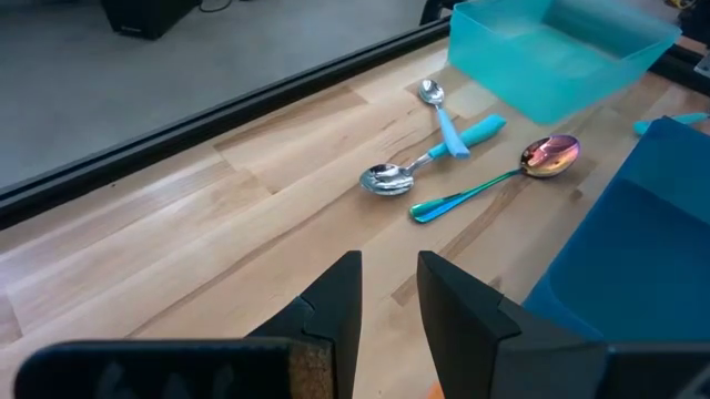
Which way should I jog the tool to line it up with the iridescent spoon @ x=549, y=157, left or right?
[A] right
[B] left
A
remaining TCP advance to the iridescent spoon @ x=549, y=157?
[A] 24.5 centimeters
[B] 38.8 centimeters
A
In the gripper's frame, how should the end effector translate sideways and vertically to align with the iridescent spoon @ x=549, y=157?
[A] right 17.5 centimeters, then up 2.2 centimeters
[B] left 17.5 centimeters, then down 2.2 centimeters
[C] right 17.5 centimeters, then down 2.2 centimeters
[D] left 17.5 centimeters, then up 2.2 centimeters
C
